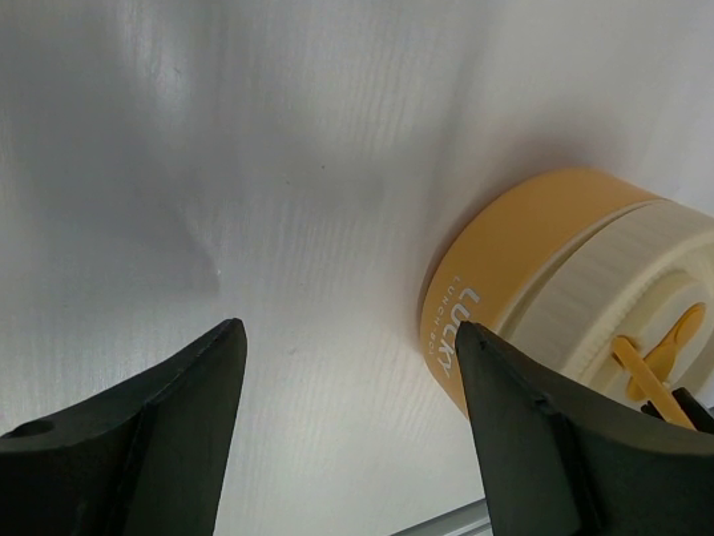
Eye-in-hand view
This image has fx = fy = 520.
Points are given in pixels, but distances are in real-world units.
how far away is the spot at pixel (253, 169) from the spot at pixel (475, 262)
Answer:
Around 85 millimeters, point to point.
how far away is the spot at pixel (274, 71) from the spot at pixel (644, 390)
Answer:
Around 149 millimeters, point to point.
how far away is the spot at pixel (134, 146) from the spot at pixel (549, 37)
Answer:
Around 135 millimeters, point to point.
